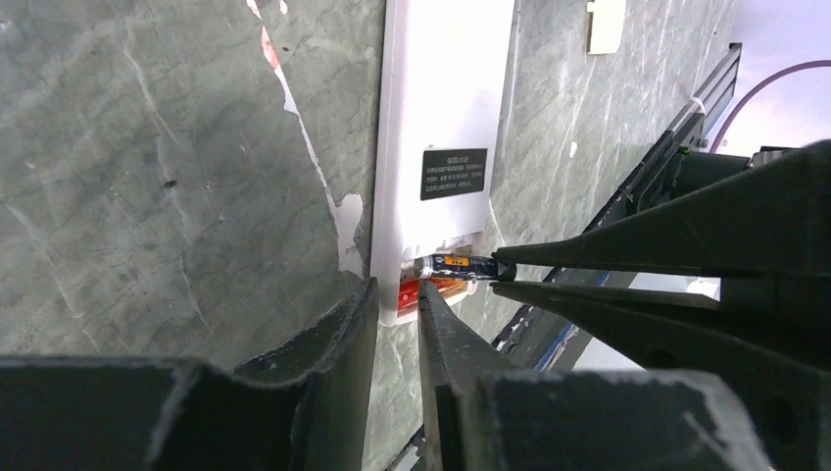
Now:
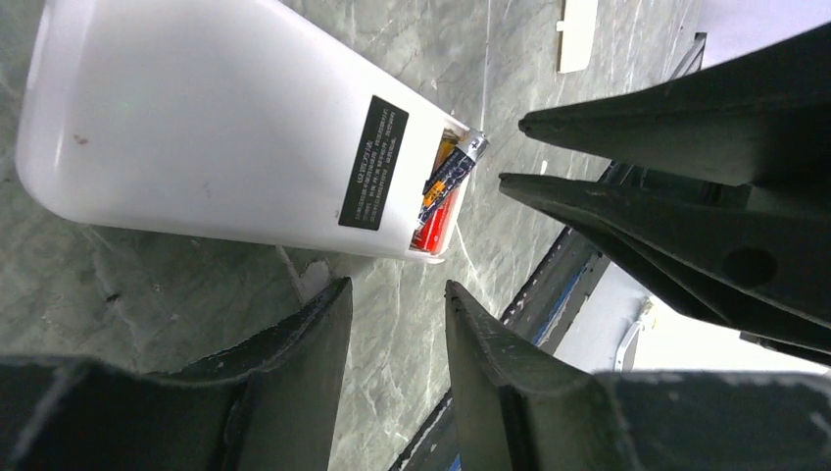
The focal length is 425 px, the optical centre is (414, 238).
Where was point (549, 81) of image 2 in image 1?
[579, 61]
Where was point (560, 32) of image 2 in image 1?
[590, 13]
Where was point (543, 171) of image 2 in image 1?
[572, 154]
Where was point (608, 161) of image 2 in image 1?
[640, 154]
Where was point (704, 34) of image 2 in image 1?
[739, 44]
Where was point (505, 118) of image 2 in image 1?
[535, 89]
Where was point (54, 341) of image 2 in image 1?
[118, 215]
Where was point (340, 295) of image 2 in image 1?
on the gripper
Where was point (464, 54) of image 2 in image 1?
hidden
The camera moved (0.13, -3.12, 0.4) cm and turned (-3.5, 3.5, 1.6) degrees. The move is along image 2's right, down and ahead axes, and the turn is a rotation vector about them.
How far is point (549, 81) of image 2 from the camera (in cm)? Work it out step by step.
In image 1: (579, 61)
Lens distortion: small
Corrected for the turn = (579, 61) rotated by (3.5, -3.5, -1.6) degrees = (549, 30)
Disparity in y = 30 − 81 = -51 px
Pixels from centre = 30 − 238 = -208 px
Depth = (focal length × move down − pixels from centre × move ahead) ÷ disparity = (425 × (-3.12) − (-208) × 0.4) ÷ (-51) = (-1326 − (-83.2)) ÷ (-51) = -1242.8 ÷ (-51) = 24.4 cm
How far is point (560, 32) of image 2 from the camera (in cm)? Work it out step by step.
In image 1: (590, 13)
Lens distortion: small
Corrected for the turn = (590, 13) rotated by (3.5, -3.5, -1.6) degrees = (559, -20)
Disparity in y = -20 − 32 = -52 px
Pixels from centre = -20 − 238 = -258 px
Depth = (focal length × move down − pixels from centre × move ahead) ÷ disparity = (425 × (-3.12) − (-258) × 0.4) ÷ (-52) = (-1326 − (-103.2)) ÷ (-52) = -1222.8 ÷ (-52) = 23.5 cm
